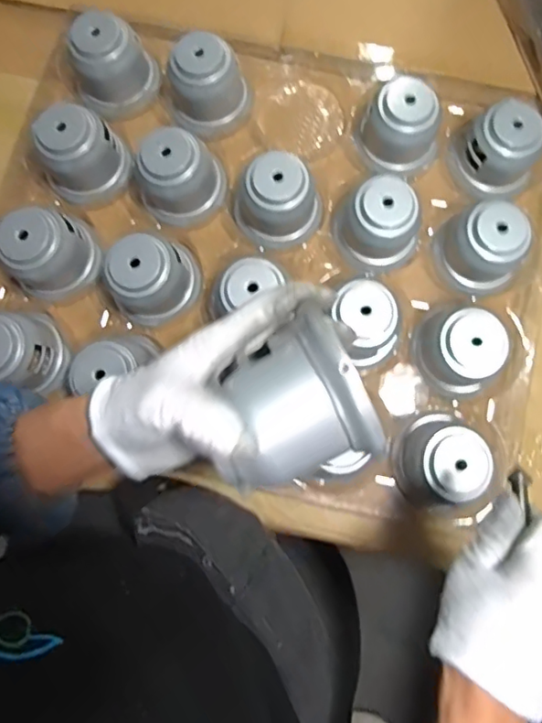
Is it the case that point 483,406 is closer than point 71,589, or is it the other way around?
point 71,589

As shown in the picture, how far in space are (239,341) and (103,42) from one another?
1.286 ft

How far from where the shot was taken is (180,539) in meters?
0.44

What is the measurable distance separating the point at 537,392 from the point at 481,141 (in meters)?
0.27

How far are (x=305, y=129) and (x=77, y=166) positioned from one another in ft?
0.81

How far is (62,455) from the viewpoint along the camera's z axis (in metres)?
0.34

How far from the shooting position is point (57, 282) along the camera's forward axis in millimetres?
569

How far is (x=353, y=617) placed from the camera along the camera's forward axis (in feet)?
2.37

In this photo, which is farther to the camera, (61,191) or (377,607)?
(377,607)

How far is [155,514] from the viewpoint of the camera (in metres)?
0.45

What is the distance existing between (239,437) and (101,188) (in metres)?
0.41

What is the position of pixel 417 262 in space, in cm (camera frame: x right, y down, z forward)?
(15.7, -10.7, 58.9)

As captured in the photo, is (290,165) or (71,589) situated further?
(290,165)

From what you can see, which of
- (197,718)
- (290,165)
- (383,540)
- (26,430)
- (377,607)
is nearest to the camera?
(197,718)

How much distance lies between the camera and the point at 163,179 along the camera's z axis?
0.52m

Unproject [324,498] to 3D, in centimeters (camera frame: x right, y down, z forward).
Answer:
(5.2, 12.9, 56.2)

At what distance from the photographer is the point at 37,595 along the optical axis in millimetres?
271

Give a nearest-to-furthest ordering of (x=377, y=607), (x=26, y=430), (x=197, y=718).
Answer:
(x=197, y=718), (x=26, y=430), (x=377, y=607)

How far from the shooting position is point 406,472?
20.83 inches

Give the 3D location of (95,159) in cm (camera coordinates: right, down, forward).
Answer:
(-17.2, -19.9, 54.5)

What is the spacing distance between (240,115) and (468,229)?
0.27m

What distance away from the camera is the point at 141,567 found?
1.252 ft

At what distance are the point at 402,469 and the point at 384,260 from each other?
8.13 inches
